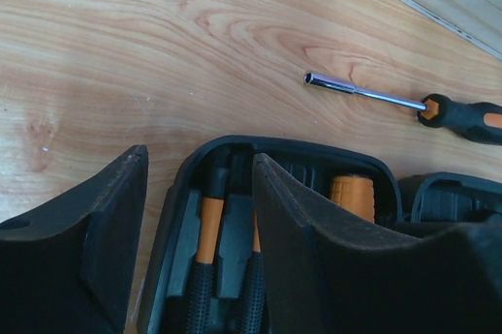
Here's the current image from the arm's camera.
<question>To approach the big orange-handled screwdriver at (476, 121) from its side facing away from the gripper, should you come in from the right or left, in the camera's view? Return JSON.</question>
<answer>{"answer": "right"}</answer>
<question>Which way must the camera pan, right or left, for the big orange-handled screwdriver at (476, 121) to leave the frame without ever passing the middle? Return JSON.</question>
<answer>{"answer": "left"}</answer>
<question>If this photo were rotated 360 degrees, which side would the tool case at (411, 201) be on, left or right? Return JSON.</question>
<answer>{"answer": "right"}</answer>
